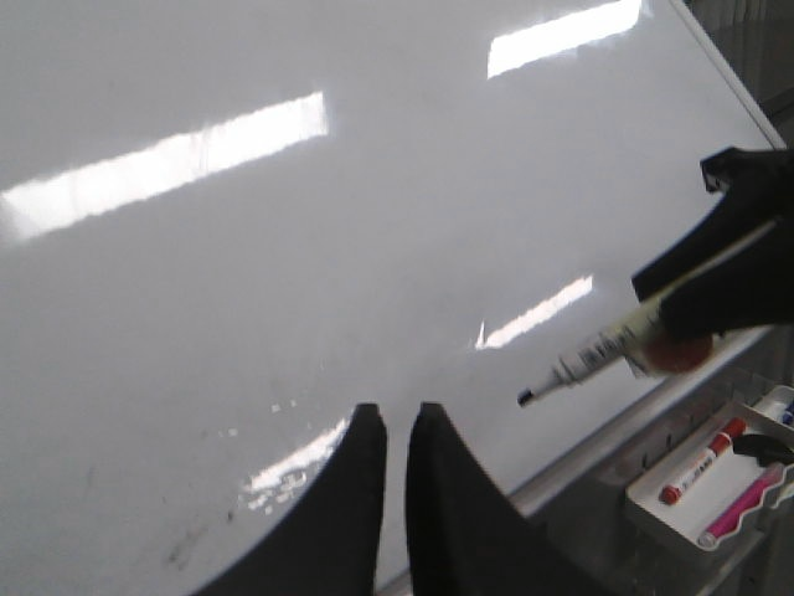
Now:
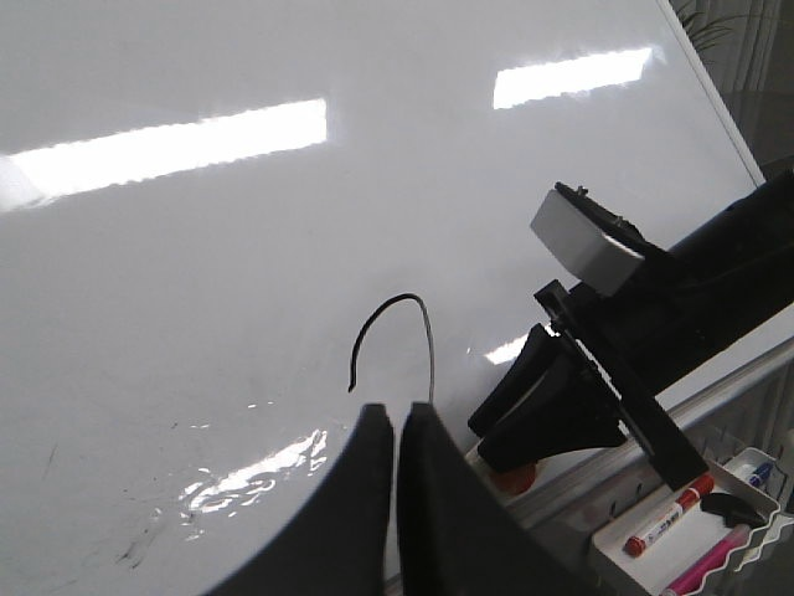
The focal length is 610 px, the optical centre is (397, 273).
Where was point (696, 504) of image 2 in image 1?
[728, 448]
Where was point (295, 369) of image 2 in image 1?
[313, 366]
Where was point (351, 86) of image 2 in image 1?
[335, 80]
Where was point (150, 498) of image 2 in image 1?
[189, 504]
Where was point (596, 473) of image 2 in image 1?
[619, 431]
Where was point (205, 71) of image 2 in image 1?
[190, 86]
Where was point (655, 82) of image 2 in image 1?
[644, 32]
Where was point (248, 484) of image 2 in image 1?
[280, 480]
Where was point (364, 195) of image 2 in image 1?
[360, 188]
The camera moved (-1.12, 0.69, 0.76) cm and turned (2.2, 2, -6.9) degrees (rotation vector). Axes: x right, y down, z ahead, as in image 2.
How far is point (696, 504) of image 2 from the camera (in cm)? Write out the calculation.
Match in image 1: (728, 448)
Lens distortion: small
With the camera's turn undone = (728, 448) rotated by (-2.2, -2, 6.9) degrees = (681, 508)
Disparity in x = 681 - 696 = -15 px
Pixels from centre = 681 - 397 = 284 px
Depth = (focal length * move right - pixels from centre * move ahead) / disparity = (610 * (-1.12) - 284 * 0.76) / (-15) = (-683.2 - 215.84) / (-15) = -899.04 / (-15) = 59.9 cm
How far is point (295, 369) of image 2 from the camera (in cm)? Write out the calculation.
Match in image 1: (313, 366)
Lens distortion: small
With the camera's turn undone = (313, 366) rotated by (-2.2, -2, 6.9) degrees = (278, 378)
Disparity in x = 278 - 295 = -17 px
Pixels from centre = 278 - 397 = -119 px
Depth = (focal length * move right - pixels from centre * move ahead) / disparity = (610 * (-1.12) - (-119) * 0.76) / (-17) = (-683.2 - (-90.44)) / (-17) = -592.76 / (-17) = 34.9 cm
